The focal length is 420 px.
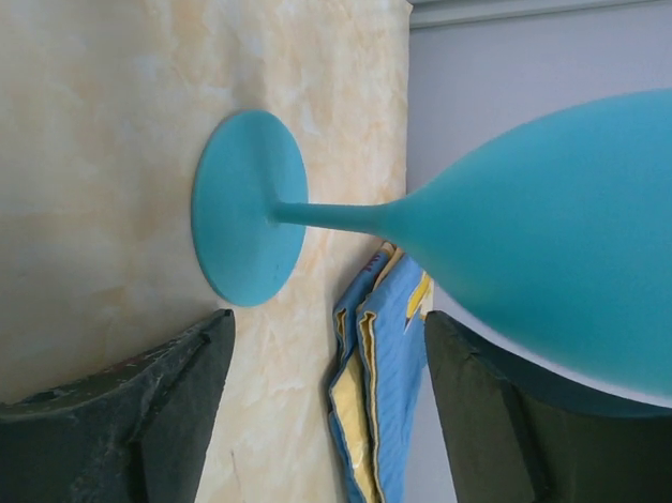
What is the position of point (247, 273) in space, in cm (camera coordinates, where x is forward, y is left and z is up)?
(15.8, 3.3, -0.8)

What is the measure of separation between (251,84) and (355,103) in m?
0.112

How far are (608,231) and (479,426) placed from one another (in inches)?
2.00

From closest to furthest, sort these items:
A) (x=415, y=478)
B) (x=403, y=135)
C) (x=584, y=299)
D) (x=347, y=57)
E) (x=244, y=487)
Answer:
(x=584, y=299)
(x=244, y=487)
(x=347, y=57)
(x=403, y=135)
(x=415, y=478)

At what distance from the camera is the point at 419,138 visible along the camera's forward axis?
429mm

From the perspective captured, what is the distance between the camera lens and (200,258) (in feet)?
0.441

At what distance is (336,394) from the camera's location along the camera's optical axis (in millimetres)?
238

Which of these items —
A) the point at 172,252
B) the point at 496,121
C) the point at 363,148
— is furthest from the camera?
the point at 496,121

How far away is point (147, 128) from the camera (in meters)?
0.112

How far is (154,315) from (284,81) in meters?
0.109

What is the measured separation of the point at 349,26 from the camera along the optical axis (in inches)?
9.21

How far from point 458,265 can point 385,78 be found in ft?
0.748

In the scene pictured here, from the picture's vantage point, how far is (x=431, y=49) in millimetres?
406

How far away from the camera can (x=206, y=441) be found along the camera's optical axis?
123 millimetres

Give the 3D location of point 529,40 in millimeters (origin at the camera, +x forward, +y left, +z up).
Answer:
(373, -173, 189)

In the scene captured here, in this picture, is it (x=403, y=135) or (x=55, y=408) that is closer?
(x=55, y=408)

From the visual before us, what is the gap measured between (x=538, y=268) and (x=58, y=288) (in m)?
0.110

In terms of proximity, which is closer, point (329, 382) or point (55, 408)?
point (55, 408)

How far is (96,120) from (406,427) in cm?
33.3

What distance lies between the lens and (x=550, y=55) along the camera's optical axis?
37.0cm

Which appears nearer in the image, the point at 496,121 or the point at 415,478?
the point at 496,121

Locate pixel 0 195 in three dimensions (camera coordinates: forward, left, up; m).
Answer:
(0.080, 0.065, 0.011)

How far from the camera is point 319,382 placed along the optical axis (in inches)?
9.40
